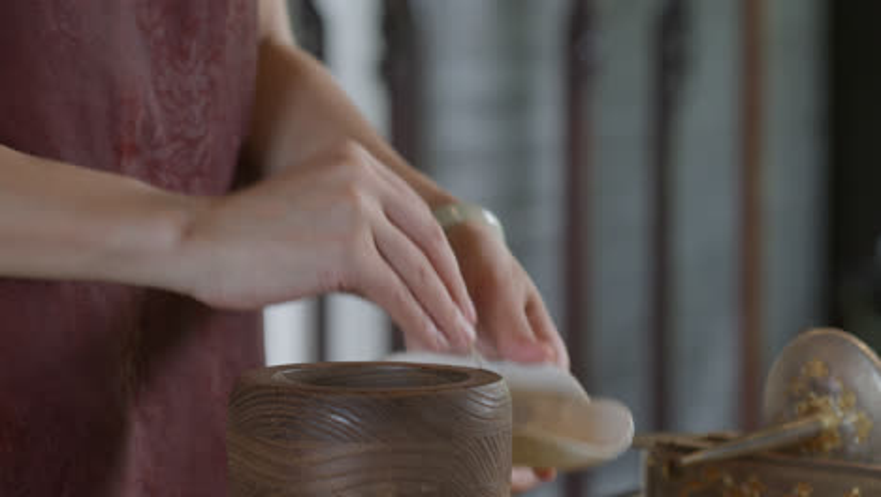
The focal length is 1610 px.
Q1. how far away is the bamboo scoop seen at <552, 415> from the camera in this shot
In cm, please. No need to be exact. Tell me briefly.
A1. The range from the camera to the bamboo scoop seen at <552, 415> is 88 centimeters.

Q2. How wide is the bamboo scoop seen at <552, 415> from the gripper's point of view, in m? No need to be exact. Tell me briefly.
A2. The span of the bamboo scoop seen at <552, 415> from edge to edge is 0.05 meters.

